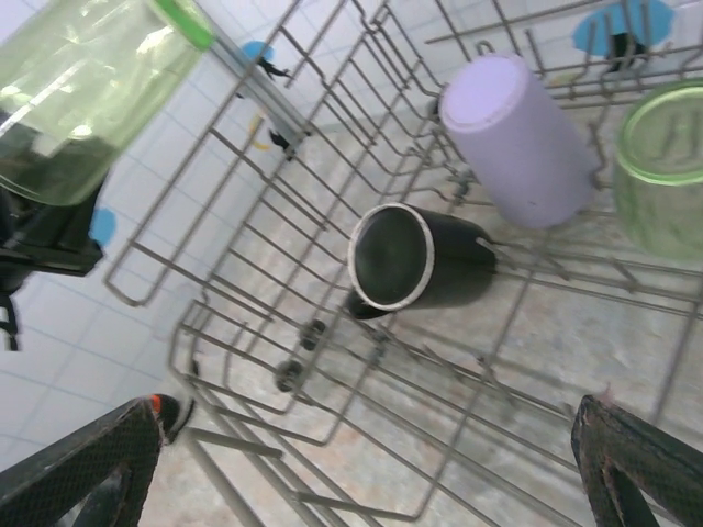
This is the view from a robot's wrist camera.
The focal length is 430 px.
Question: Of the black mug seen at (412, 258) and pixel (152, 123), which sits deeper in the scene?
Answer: Pixel (152, 123).

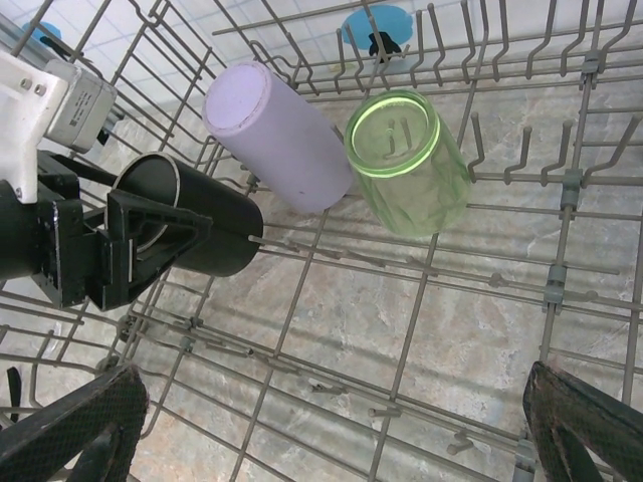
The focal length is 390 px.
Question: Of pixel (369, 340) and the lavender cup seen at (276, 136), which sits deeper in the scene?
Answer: Pixel (369, 340).

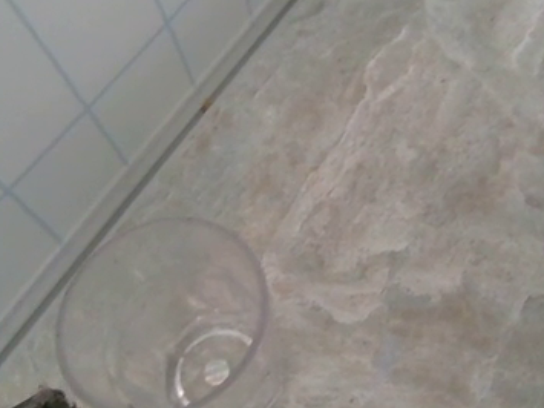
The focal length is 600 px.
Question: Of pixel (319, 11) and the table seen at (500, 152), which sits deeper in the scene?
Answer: Pixel (319, 11).

